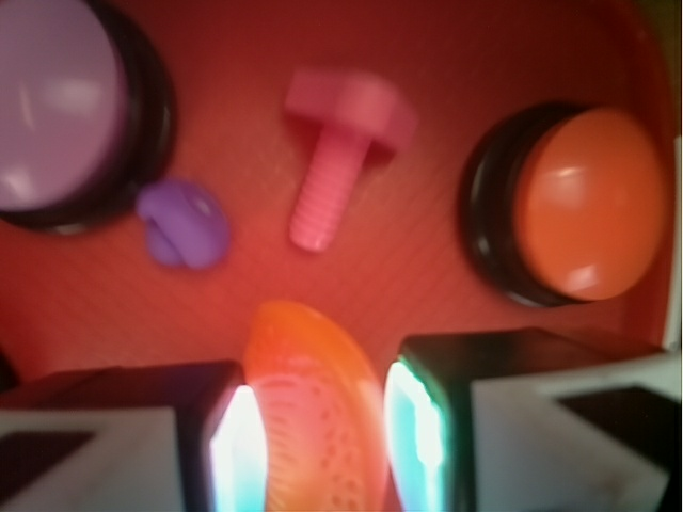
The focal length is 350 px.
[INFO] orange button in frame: yes
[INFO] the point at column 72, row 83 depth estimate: 0.095 m
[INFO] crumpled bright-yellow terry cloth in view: no
